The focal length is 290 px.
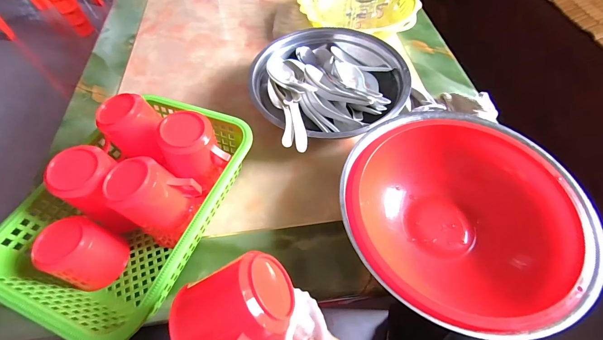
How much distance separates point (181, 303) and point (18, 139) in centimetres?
168.5

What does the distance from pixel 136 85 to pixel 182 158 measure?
32.4 cm

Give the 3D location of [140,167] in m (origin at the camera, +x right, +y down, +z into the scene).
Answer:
(-0.175, -0.002, 0.312)

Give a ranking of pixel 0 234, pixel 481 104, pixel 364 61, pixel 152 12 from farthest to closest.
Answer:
1. pixel 152 12
2. pixel 364 61
3. pixel 481 104
4. pixel 0 234

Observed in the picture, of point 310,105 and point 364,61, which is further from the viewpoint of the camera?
point 364,61

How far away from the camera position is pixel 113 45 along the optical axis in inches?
25.86

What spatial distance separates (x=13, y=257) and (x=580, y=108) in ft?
4.183

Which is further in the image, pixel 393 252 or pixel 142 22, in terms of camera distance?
pixel 142 22

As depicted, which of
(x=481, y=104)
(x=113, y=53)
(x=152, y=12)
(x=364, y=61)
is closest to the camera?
(x=481, y=104)

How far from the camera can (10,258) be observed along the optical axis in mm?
336

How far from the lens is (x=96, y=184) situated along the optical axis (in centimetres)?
31.8

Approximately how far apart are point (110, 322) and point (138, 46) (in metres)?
0.586

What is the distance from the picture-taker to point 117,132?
14.05 inches

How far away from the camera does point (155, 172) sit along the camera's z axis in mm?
312

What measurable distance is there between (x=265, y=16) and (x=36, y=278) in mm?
654

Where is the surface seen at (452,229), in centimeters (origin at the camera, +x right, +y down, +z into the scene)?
(20.2, 8.0, 38.5)

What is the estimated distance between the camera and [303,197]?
42.5cm

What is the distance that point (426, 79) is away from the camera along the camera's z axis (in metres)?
0.555

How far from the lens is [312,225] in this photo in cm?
40.5

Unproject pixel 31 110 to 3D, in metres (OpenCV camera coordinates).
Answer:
(-1.357, -0.299, 1.439)

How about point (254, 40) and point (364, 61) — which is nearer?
point (364, 61)

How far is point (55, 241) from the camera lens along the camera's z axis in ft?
1.051

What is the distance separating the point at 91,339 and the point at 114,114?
24.6 centimetres
